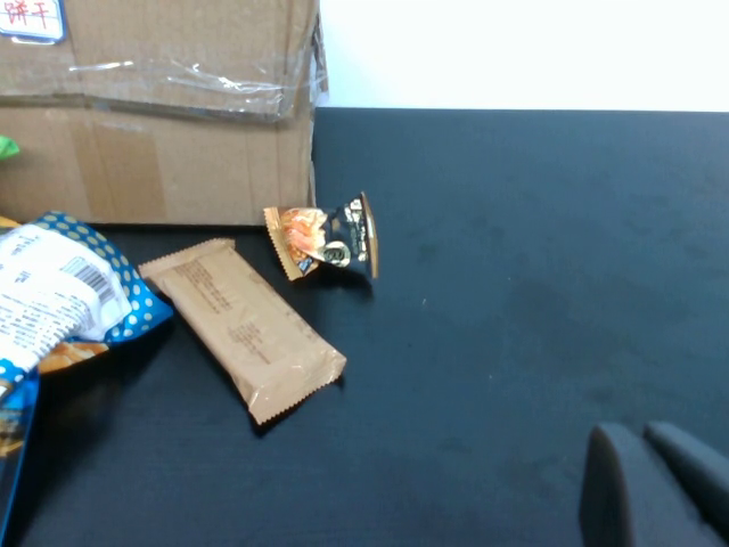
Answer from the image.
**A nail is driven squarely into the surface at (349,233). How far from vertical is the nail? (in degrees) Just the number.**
49

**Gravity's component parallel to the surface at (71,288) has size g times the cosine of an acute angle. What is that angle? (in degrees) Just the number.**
68

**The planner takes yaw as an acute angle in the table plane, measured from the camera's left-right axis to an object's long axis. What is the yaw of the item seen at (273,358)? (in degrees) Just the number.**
52

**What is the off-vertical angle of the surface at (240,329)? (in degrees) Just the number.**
89

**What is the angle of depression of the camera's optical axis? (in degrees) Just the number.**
40

